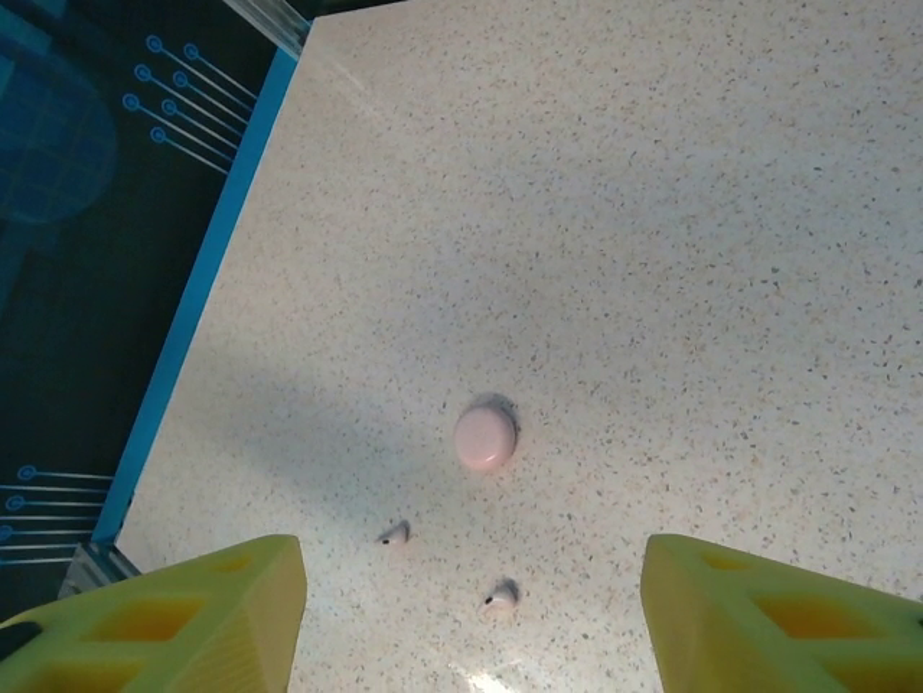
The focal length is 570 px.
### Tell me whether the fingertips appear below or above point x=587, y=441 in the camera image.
below

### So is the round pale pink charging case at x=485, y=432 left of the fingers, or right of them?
right

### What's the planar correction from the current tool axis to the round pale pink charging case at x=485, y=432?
right 0.013 m / down 0.164 m

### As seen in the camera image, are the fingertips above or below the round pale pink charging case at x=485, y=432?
below

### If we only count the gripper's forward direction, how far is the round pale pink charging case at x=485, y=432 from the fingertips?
0.278 m

